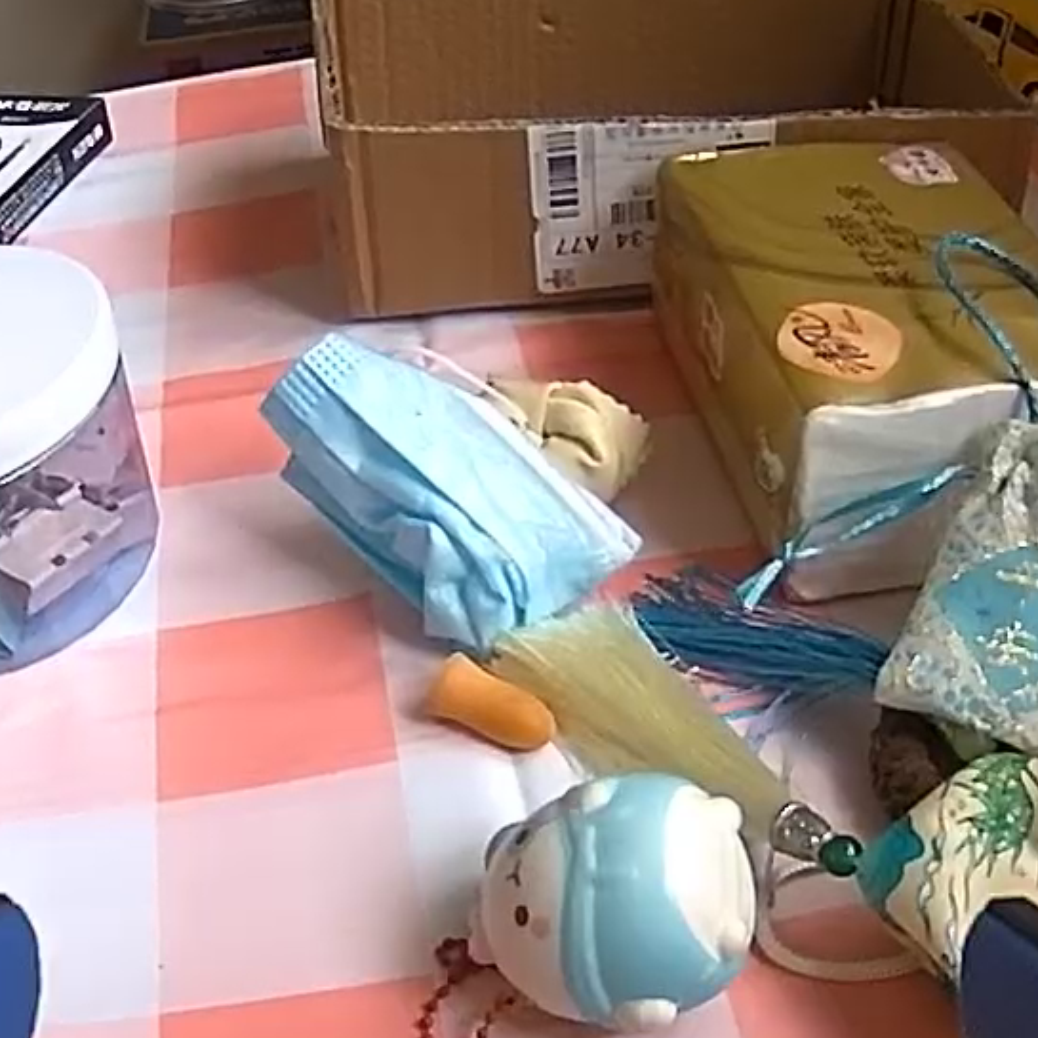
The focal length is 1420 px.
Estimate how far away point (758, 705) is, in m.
0.322
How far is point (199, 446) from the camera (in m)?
0.408
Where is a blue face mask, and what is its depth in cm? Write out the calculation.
Pixel: (442, 496)
Edge pixels: (290, 362), (564, 613)
Span in pixels = √((564 - 290)² + (613 - 362)²) = 372 px
Physical span ≈ 8.8 cm
Depth = focal length × physical span / span in pixels = 1420 × 8.8 / 372 = 33.6 cm
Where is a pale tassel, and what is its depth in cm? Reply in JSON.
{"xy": [633, 696], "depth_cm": 31.4}
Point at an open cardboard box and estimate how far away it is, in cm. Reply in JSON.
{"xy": [652, 134], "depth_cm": 40.5}
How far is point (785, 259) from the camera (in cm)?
35.3
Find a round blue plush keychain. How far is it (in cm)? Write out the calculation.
Pixel: (623, 896)
Edge pixels: (473, 926), (756, 883)
Span in pixels = √((756 - 473)² + (926 - 883)²) = 286 px
Physical span ≈ 5.2 cm
Depth = focal length × physical span / span in pixels = 1420 × 5.2 / 286 = 25.8 cm
